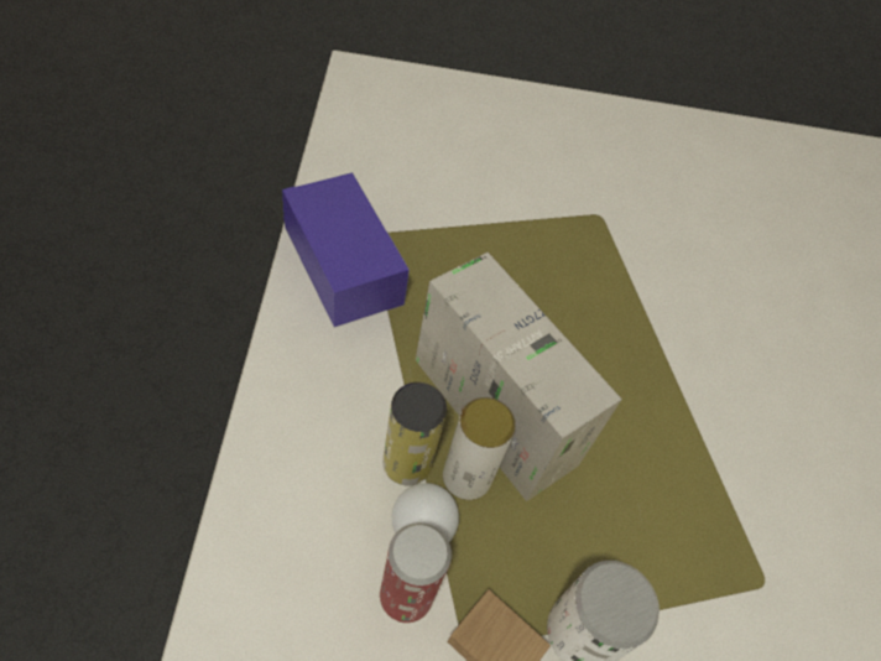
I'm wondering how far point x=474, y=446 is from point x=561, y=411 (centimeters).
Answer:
8.6
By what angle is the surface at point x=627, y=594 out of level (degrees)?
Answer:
0
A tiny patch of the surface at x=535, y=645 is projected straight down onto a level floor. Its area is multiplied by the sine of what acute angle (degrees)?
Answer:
90
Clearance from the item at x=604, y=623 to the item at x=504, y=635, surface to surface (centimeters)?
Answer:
0.8
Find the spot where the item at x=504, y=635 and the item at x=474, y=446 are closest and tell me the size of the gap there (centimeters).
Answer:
9.9
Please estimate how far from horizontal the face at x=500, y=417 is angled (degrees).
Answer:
0
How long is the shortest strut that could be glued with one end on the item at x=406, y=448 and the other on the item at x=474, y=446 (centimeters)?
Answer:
1.3
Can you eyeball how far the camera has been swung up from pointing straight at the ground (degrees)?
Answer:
35
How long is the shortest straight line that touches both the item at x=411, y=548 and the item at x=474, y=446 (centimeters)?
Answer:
8.8
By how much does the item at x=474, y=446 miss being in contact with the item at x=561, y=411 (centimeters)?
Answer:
1.1
